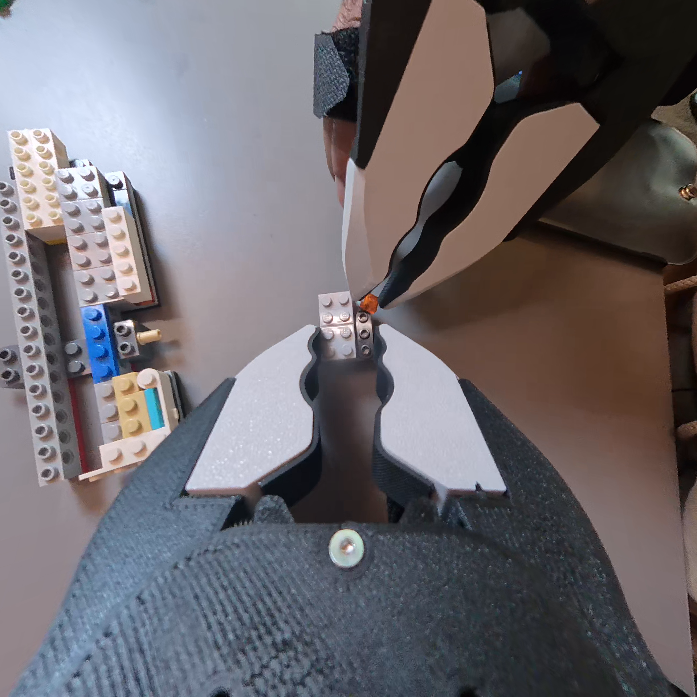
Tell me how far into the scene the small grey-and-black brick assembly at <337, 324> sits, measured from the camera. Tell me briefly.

Somewhere near 13.6cm.

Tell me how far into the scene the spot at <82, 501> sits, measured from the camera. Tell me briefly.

Somewhere near 12.0cm.

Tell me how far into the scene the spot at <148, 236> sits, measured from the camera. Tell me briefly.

Somewhere near 14.5cm.

